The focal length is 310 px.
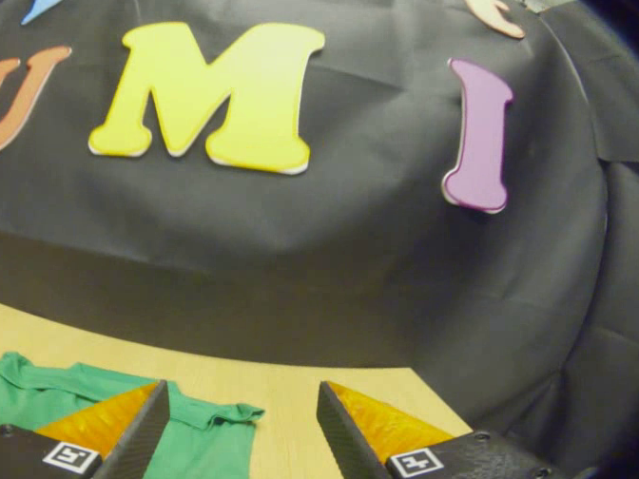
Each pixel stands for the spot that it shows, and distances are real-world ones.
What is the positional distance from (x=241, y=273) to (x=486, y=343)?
22.81 inches

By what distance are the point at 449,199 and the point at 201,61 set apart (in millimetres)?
570

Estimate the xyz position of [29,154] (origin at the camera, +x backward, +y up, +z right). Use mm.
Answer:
(-408, 232, -605)

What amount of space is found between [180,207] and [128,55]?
411 mm

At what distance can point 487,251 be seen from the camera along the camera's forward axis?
57.9cm

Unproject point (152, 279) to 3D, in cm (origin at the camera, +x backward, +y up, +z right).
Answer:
(-50.7, -8.6, -31.2)

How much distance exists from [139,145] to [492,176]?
0.69 meters

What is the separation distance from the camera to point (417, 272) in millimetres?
575

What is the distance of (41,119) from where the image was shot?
1.328ft

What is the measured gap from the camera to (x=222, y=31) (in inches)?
18.38

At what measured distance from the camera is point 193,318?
53.1cm

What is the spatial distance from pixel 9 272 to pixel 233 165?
2.004 ft

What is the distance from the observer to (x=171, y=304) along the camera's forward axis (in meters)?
0.52

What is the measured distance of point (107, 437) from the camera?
59mm

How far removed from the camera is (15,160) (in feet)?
1.31

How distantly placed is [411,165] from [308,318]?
383mm

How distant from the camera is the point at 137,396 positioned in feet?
0.31

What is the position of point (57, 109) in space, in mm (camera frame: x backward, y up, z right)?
(-414, 341, -533)
